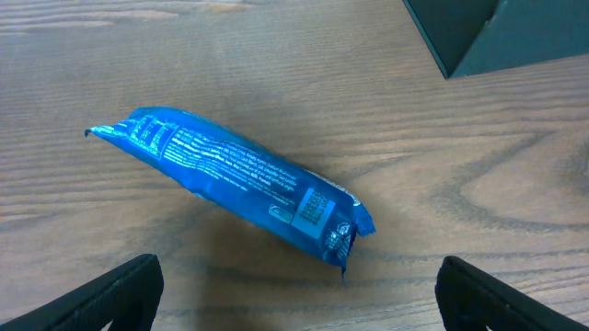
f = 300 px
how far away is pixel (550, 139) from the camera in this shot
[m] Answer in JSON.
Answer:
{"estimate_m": 0.227}
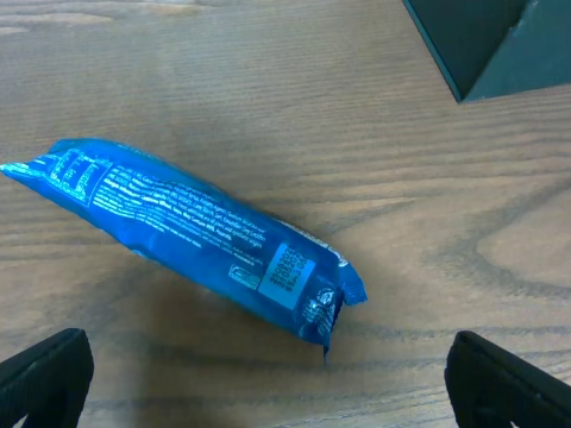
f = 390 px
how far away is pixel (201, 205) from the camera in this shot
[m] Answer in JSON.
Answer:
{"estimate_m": 0.171}
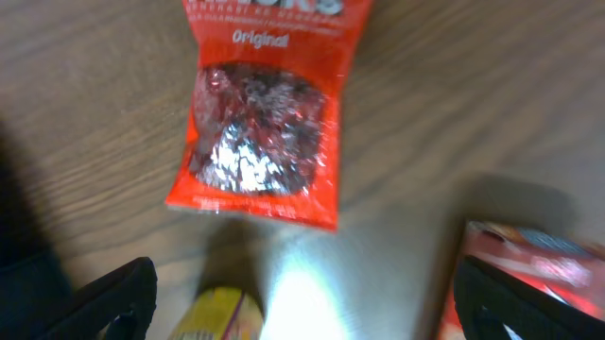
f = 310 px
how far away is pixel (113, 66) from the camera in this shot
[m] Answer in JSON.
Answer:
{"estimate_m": 0.210}
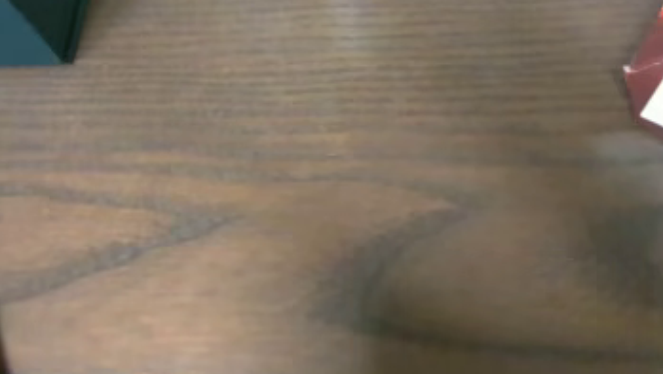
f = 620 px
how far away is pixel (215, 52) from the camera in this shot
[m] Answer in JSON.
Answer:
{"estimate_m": 0.257}
